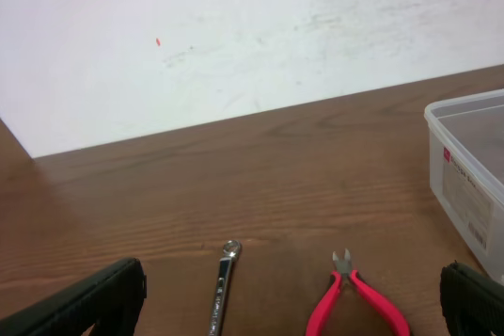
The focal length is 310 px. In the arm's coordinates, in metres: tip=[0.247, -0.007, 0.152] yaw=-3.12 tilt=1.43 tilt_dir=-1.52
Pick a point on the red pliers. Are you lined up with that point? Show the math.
Red pliers: pixel (344, 273)
Going straight down, the gripper lands: below the image
Gap right in the image ≈ 0.019 m
Gap up in the image ≈ 0.119 m
Image right, in the arm's axes = (cos(yaw), sin(yaw)) = (cos(-3.12), sin(-3.12)) = (-1.000, -0.022)
Image up, in the arm's axes = (-sin(yaw), cos(yaw)) = (0.022, -1.000)
Move = gap right × image right + gap up × image up = 0.019 × (-1.000, -0.022) + 0.119 × (0.022, -1.000) = (-0.016, -0.119) m
Goal = tip + move = (0.247, -0.007) + (-0.016, -0.119) = (0.231, -0.126) m
Distance to move = √((-0.016)² + (-0.119)²) = 0.120 m
Lined up (within 0.02 m)? 0.120 ≥ 0.02, so no
